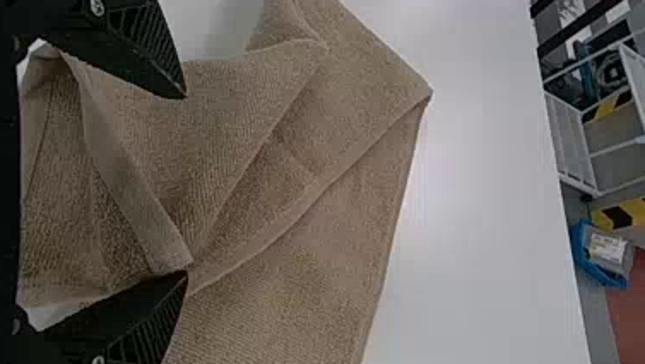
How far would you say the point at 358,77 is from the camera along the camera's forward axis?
0.32 m

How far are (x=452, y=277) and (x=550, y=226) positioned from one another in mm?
166

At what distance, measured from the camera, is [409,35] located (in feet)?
1.36

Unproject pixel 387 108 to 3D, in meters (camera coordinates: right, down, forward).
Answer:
(0.056, -0.063, 0.320)

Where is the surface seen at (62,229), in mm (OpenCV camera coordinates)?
(-140, 26, 202)

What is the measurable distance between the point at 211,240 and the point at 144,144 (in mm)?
72

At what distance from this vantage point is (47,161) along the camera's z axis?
21.1cm

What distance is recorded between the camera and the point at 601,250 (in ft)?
5.54

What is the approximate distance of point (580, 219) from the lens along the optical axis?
183.2 centimetres

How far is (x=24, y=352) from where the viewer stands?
0.09 meters

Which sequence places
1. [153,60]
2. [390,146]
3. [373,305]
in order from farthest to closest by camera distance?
[390,146] → [373,305] → [153,60]

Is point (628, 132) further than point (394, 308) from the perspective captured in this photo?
Yes

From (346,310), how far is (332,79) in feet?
0.61

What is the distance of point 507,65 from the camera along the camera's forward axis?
1.587ft

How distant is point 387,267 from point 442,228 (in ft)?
0.24

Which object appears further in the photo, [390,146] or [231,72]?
[390,146]

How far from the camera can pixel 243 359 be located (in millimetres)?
215

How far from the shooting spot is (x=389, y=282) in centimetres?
28.4

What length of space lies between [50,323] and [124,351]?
97 millimetres

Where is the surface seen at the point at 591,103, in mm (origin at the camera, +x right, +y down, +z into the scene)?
(1614, -473, 2176)

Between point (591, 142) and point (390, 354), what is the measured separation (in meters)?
2.37

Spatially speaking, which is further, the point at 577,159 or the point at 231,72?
the point at 577,159

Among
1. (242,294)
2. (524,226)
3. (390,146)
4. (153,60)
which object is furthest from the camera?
(524,226)
